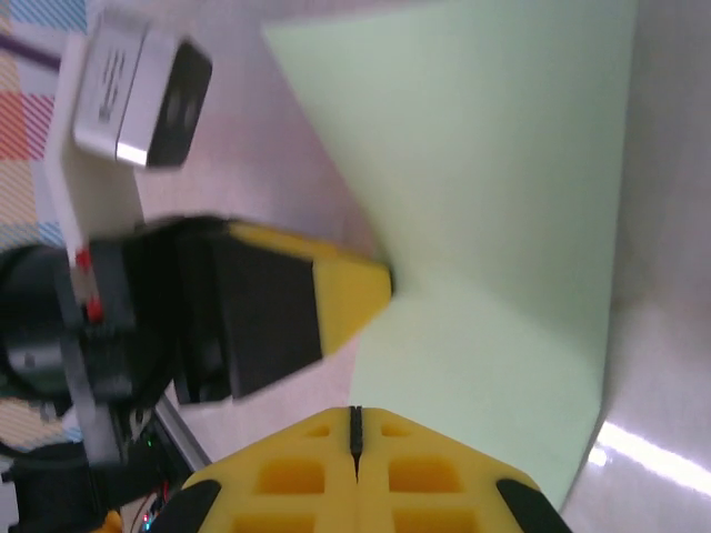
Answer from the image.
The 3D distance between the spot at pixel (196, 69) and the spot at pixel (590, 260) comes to fourteen centimetres.
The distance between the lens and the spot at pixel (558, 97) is twelve centimetres.
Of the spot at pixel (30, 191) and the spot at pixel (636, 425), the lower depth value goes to the spot at pixel (636, 425).
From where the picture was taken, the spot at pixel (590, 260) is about eleven centimetres away.
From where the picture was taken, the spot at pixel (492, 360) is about fourteen centimetres away.
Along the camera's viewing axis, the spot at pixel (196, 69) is fifteen centimetres out.
